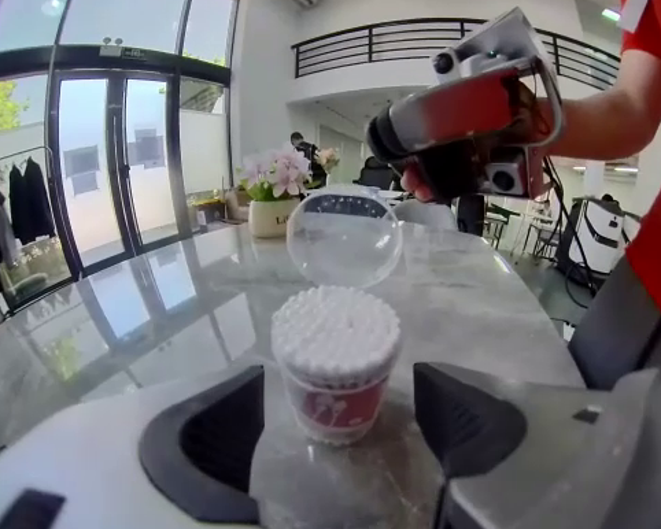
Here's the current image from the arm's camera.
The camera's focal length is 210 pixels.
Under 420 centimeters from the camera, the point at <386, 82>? Yes
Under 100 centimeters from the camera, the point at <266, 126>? No
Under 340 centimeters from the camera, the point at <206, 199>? Yes
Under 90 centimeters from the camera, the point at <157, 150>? No
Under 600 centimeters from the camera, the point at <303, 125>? Yes
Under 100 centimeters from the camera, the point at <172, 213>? No
